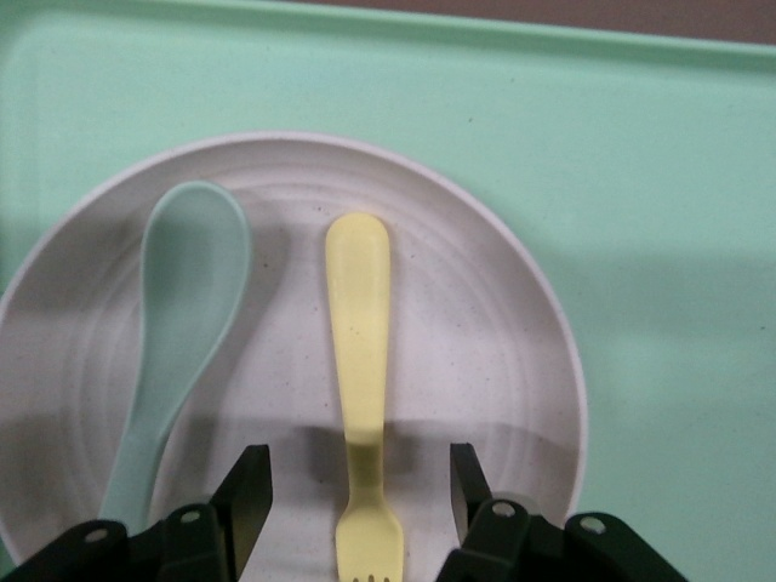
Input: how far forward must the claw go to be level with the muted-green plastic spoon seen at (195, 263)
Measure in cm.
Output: 0.6 cm
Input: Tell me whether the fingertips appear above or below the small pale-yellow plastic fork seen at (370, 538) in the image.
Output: above
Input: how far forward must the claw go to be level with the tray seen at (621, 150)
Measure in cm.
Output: 1.8 cm
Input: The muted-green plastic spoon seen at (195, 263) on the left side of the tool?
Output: yes
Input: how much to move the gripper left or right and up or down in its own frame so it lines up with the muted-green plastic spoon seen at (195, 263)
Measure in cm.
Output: 5.6 cm left, then 7.0 cm up
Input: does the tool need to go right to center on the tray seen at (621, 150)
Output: yes
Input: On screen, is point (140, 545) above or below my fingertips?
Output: below
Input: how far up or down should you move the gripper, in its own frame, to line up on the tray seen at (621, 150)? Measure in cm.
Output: 11.0 cm up
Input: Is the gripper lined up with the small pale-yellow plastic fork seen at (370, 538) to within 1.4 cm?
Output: no
